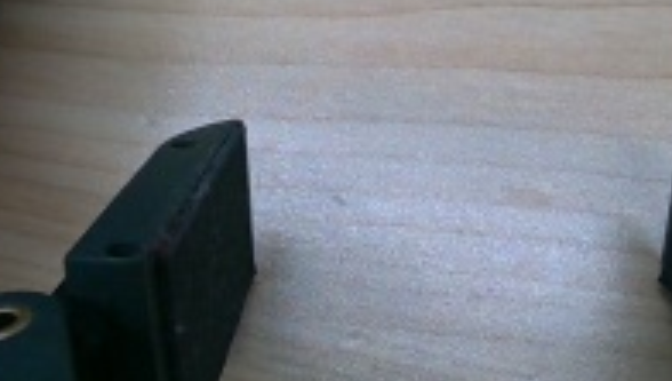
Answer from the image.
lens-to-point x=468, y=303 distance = 113 mm.
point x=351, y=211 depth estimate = 121 mm.
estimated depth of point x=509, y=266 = 115 mm.
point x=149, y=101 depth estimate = 131 mm.
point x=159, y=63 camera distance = 135 mm.
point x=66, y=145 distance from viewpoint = 129 mm.
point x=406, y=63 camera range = 131 mm.
